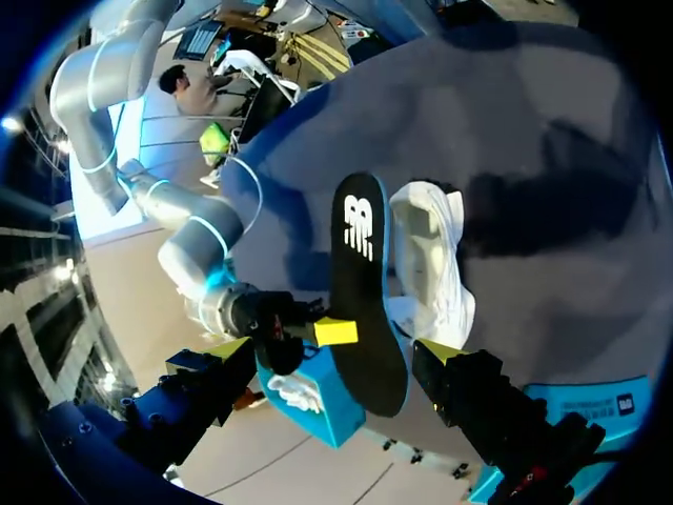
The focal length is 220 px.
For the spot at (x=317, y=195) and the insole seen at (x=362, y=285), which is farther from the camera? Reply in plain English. Measured from the camera, the farther of the spot at (x=317, y=195) and the insole seen at (x=362, y=285) is the spot at (x=317, y=195).
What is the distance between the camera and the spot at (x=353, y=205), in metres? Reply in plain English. The spot at (x=353, y=205) sits 0.20 m from the camera.
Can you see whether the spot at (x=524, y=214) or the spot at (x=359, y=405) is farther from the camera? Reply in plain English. When the spot at (x=524, y=214) and the spot at (x=359, y=405) are compared by camera distance, the farther is the spot at (x=359, y=405).
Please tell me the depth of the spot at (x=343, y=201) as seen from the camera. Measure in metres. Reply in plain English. From where the picture was taken, the spot at (x=343, y=201) is about 0.20 m away.
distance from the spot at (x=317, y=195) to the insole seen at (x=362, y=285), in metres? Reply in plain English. The vector from the spot at (x=317, y=195) to the insole seen at (x=362, y=285) has a length of 0.35 m.
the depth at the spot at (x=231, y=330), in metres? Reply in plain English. The image puts the spot at (x=231, y=330) at a depth of 0.29 m.
